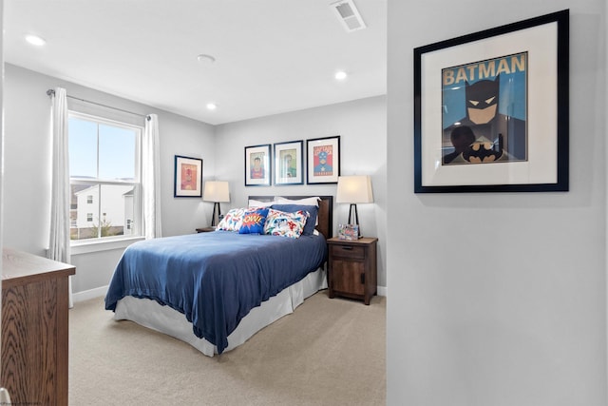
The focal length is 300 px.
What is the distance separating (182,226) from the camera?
459 centimetres

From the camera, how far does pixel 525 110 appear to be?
3.34 feet

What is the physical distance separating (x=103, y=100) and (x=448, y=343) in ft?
13.9

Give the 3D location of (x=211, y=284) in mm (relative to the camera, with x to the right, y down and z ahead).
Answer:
(-681, 601, 2176)

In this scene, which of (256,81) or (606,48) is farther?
(256,81)

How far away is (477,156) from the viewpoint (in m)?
1.09

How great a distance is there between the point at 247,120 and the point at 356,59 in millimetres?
2464

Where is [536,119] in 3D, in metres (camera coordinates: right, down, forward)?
(0.79, -0.28, 1.00)

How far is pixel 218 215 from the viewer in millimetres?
5004

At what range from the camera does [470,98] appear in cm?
110

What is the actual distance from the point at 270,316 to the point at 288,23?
2486mm

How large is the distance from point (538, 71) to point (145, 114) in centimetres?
430

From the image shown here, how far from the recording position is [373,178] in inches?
148

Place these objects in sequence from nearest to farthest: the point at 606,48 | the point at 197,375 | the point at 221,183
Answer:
the point at 606,48
the point at 197,375
the point at 221,183

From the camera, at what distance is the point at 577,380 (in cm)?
97

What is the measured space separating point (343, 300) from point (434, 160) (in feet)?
8.59

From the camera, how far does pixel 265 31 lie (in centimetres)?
233

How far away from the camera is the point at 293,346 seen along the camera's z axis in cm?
238

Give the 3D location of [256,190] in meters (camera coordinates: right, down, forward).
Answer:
(-0.76, -0.20, 4.71)

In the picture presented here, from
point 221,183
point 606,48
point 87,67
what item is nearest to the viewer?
point 606,48

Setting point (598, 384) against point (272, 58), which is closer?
point (598, 384)

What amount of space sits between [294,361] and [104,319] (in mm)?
1969

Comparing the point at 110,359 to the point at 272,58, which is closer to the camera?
the point at 110,359
